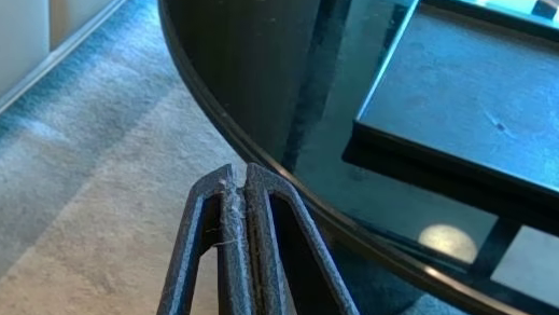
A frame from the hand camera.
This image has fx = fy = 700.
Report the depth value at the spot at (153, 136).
Close to 49.2 inches.
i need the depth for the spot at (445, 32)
Roughly 28.7 inches.
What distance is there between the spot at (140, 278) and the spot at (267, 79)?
Best guess: 18.7 inches.
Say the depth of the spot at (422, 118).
Roughly 24.5 inches.
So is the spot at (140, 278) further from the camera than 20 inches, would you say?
Yes.
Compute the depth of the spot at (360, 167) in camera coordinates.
22.5 inches, roughly.
